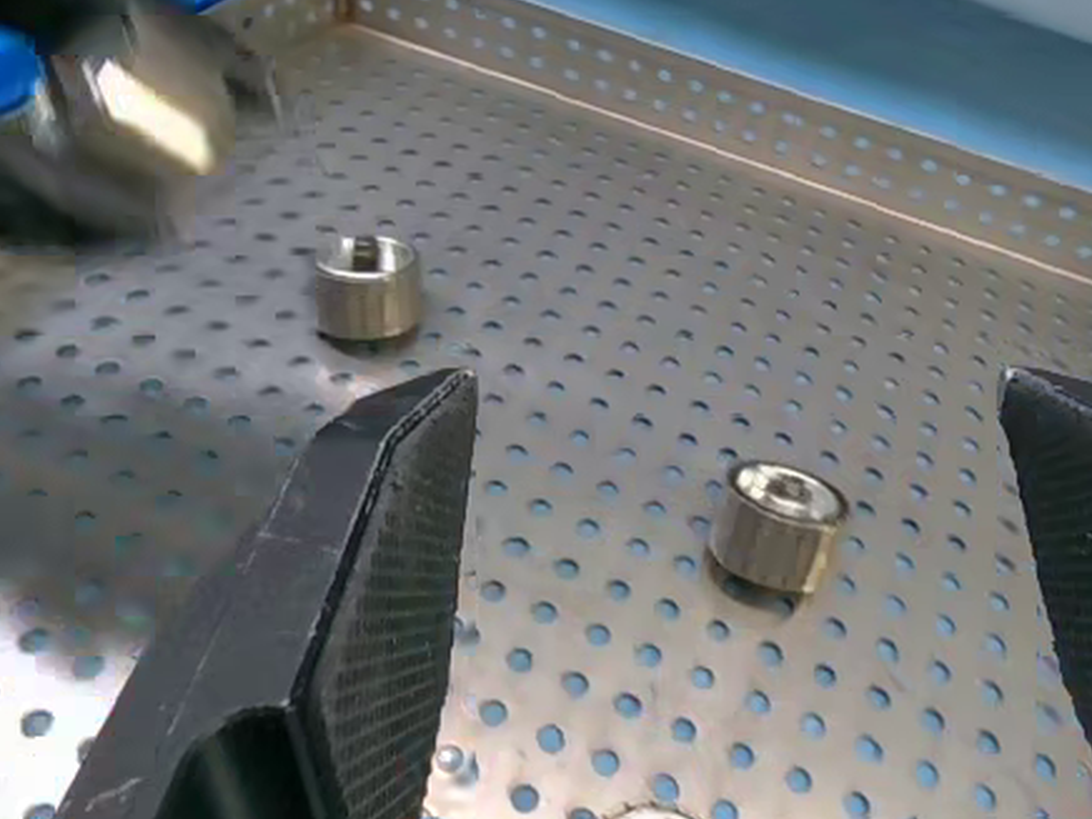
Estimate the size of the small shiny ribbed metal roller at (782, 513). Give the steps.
Real size ≈ 3.2 cm
Endpoints: (759, 584), (796, 472)
Size in pixels = √((796 − 759)² + (584 − 472)²) = 118 px
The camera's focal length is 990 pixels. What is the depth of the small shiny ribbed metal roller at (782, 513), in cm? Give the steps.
Distance = focal length × real size / size in pixels = 990 × 3.2 / 118 = 26.8 cm
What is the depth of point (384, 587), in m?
0.07
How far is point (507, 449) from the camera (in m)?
0.29
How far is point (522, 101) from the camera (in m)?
0.44
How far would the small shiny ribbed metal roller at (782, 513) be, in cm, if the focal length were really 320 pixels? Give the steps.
Distance = focal length × real size / size in pixels = 320 × 3.2 / 118 = 8.7 cm
